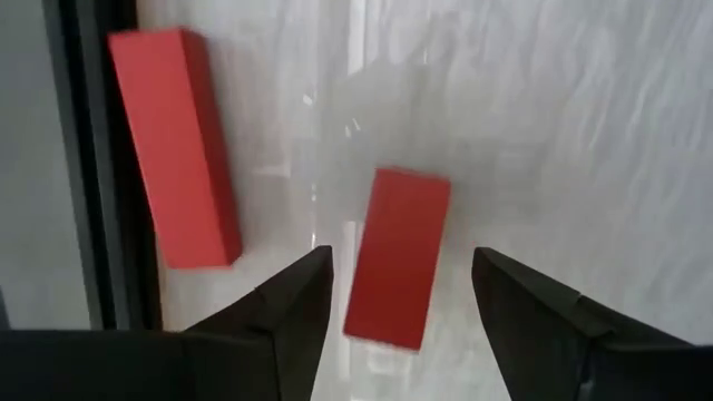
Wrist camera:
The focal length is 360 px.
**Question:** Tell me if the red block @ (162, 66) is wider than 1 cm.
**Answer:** yes

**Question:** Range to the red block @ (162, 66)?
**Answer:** Somewhere near 12.4 cm.

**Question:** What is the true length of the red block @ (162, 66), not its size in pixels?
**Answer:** Roughly 8.6 cm.

